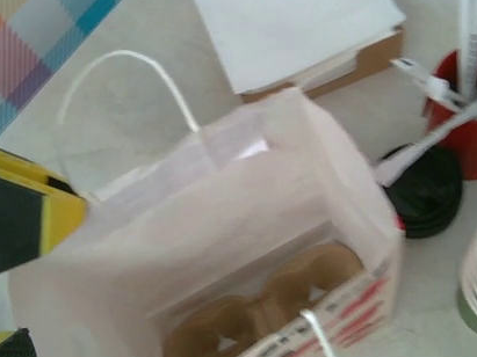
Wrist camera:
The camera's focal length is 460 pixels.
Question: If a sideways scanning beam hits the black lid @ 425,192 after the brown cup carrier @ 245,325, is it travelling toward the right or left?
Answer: right

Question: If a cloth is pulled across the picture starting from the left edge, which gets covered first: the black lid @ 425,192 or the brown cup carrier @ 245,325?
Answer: the brown cup carrier

